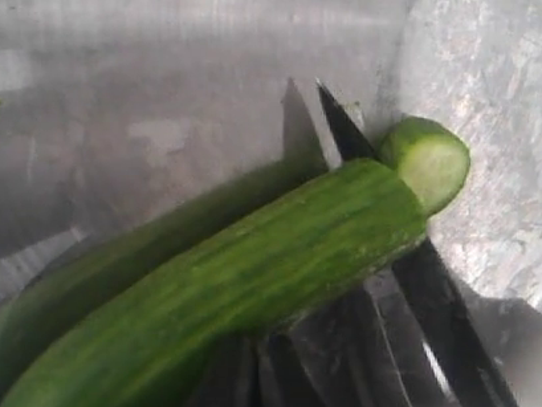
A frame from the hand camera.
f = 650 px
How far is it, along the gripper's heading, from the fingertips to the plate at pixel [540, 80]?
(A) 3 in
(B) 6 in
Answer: (A) 3 in
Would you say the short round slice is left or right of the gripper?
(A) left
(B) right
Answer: (B) right
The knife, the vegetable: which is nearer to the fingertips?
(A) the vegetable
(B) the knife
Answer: (A) the vegetable
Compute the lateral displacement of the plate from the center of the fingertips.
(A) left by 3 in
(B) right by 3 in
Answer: (B) right by 3 in
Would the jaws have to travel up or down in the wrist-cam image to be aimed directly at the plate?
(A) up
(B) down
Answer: (A) up
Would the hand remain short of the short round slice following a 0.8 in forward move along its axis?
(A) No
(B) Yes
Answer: (B) Yes
